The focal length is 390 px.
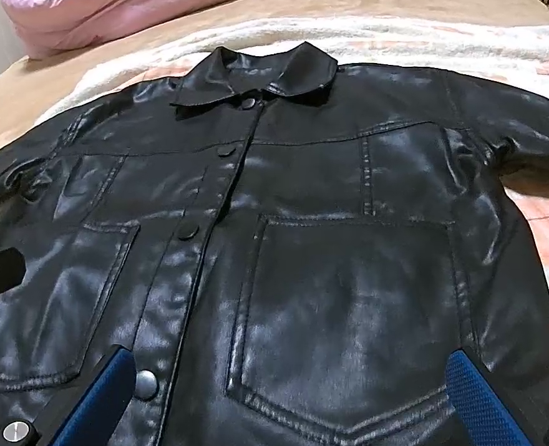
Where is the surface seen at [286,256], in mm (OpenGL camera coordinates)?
(7, -20, -230)

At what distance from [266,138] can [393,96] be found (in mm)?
133

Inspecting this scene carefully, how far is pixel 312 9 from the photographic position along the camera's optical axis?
0.778 metres

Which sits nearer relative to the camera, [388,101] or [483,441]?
[483,441]

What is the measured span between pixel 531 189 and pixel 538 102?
0.111 meters

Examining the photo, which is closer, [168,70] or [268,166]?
[268,166]

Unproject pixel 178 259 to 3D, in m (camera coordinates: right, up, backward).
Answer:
(-0.062, -0.023, -0.240)

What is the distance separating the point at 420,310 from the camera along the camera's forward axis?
18.4 centimetres

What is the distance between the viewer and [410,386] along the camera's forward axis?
0.156 meters

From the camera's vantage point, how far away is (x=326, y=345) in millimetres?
181

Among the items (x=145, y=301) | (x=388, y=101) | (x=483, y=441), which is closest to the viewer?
(x=483, y=441)

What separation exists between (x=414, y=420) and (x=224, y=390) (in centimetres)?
9.2

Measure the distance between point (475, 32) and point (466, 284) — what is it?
0.601 metres

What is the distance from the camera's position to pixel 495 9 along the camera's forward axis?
72.0 cm

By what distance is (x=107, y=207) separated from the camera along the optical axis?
30.9cm

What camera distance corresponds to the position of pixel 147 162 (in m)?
0.351

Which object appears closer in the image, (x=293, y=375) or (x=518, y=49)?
(x=293, y=375)

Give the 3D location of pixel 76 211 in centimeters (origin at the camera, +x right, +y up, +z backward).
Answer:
(-18.1, 1.3, -31.6)

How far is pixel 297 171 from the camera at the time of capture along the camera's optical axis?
0.303 meters

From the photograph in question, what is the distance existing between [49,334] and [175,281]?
0.319 ft

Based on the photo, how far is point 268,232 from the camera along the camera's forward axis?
9.80 inches

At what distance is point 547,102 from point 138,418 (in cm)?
42.3

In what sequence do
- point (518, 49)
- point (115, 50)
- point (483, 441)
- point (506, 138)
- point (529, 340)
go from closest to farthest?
point (483, 441) < point (529, 340) < point (506, 138) < point (518, 49) < point (115, 50)
